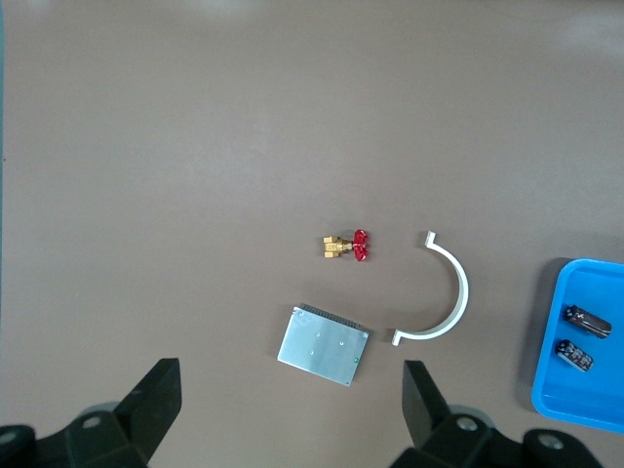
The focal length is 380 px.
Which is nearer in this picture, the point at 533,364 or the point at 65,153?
the point at 533,364

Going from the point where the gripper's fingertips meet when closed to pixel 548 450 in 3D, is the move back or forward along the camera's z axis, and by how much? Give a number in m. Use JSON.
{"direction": "back", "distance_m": 0.073}

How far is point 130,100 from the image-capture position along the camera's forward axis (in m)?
0.671

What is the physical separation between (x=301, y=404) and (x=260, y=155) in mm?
447

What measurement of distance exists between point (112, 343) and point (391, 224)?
0.562m

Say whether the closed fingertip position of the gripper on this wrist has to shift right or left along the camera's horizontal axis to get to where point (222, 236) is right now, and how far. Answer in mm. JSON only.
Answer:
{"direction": "left", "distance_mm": 153}

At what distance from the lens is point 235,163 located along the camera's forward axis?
65.9 centimetres

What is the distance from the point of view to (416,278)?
2.095 ft

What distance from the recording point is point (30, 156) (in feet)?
2.298

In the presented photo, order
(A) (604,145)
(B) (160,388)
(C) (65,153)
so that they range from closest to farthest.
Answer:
(B) (160,388)
(A) (604,145)
(C) (65,153)

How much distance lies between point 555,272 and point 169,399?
650mm

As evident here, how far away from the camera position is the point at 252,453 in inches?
27.34

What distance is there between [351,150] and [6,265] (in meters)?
0.691

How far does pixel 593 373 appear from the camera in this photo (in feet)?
2.016

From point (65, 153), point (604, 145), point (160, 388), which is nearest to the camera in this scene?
point (160, 388)

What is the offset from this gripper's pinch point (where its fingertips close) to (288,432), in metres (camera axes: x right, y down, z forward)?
(-0.039, 0.291, 0.519)

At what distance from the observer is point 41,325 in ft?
2.371

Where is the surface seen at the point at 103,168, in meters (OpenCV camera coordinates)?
(-0.386, -0.128, 0.686)

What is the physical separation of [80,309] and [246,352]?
0.330m

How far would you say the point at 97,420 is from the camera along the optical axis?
0.105 metres

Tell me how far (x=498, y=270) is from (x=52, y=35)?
0.887m

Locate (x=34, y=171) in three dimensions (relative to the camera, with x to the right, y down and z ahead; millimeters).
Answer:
(-526, -125, 702)

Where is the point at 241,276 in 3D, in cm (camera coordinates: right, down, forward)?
(-13.1, 6.8, 67.3)

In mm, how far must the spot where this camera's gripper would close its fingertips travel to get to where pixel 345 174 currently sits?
508

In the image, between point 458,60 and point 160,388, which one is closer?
point 160,388

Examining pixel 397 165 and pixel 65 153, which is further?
pixel 65 153

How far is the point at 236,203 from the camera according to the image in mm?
664
